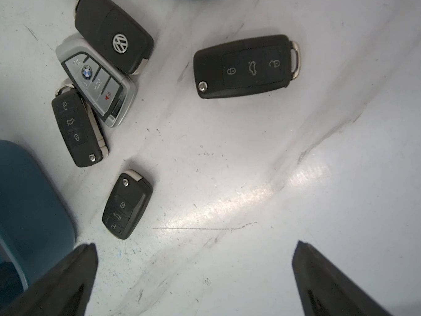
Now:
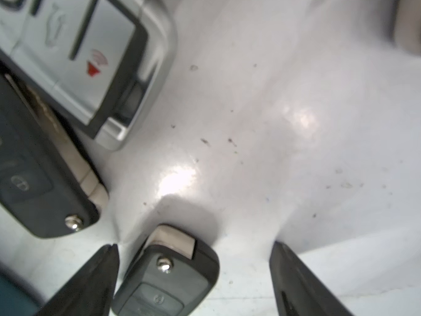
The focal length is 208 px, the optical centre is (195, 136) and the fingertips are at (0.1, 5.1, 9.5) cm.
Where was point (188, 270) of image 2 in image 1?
[135, 186]
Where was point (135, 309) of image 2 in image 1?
[113, 214]
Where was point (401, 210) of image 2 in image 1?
[233, 169]
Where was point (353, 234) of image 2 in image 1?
[216, 183]
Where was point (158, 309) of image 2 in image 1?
[122, 213]
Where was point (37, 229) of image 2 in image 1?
[78, 162]
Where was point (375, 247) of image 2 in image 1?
[229, 192]
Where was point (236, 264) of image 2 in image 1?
[166, 200]
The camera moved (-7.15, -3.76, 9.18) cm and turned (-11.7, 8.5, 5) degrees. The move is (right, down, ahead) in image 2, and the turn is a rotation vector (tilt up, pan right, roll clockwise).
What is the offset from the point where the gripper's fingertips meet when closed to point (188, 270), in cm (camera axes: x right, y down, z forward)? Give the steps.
Match in image 1: (135, 186)
Lens distortion: small
With the camera's turn undone = (135, 186) rotated by (11.7, -8.5, -5) degrees = (105, 151)
Shift in y = 151 - 270 = -119 px
Pixels from centre = 151 - 136 = 15 px
Depth = (focal length × move down - pixels from centre × move ahead) / shift = (208 × (-3.76) - 15 × 9.18) / (-119) = (-782.08 - 137.7) / (-119) = -919.78 / (-119) = 7.7 cm
Right of the camera ≈ -0.3 cm
Down from the camera ≈ 4.6 cm
From the fingertips = (right, down, depth) - fingertips = (-0.3, 4.6, 7.7) - (0.1, 5.1, 9.5) = (-0.4, -0.5, -1.8) cm
Between the fingers? maybe
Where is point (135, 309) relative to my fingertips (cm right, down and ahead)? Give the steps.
Match in image 1: (113, 214)
Lens distortion: small
With the camera's turn undone = (113, 214) rotated by (11.7, -8.5, -5) degrees = (87, 180)
Shift in y = 180 - 309 = -129 px
Pixels from centre = 180 - 136 = 44 px
Depth = (focal length × move down - pixels from centre × move ahead) / shift = (208 × (-3.76) - 44 × 9.18) / (-129) = (-782.08 - 403.92) / (-129) = -1186 / (-129) = 9.2 cm
Right of the camera ≈ -2.7 cm
Down from the camera ≈ 7.1 cm
From the fingertips = (right, down, depth) - fingertips = (-2.7, 7.1, 9.2) - (0.1, 5.1, 9.5) = (-2.8, 2.0, -0.3) cm
Between the fingers? maybe
